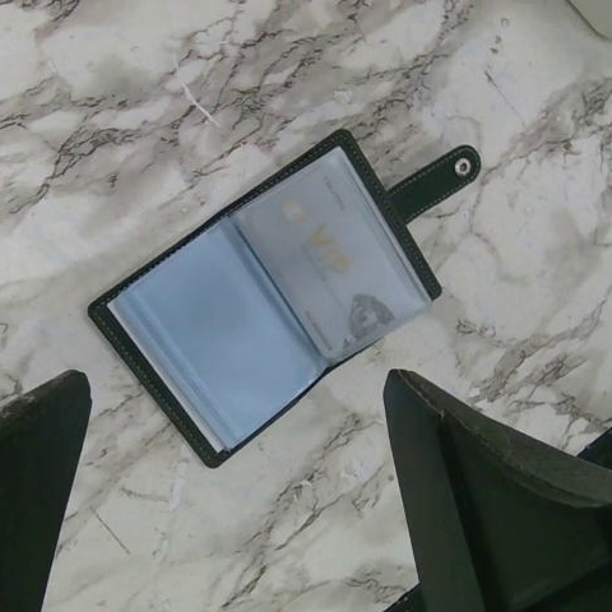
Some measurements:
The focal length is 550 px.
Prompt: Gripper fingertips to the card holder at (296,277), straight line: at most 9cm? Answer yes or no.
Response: No.

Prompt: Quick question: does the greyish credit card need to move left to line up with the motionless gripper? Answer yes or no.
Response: Yes.

